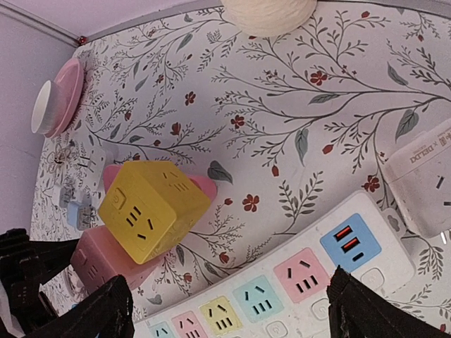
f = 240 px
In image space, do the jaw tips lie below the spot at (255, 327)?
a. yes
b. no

b

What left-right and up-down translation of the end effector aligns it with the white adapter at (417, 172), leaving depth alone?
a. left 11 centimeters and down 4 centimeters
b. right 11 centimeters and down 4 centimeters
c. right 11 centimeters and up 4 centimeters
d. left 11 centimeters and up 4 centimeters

c

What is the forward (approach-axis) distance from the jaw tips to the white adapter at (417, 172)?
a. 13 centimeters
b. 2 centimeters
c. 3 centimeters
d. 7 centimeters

c

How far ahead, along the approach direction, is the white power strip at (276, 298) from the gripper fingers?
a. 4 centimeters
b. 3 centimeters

a

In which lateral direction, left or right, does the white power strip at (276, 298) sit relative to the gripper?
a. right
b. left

a

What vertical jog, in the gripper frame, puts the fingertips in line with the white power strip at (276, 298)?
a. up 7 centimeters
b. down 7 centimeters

b

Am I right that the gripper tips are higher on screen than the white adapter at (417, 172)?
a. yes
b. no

b

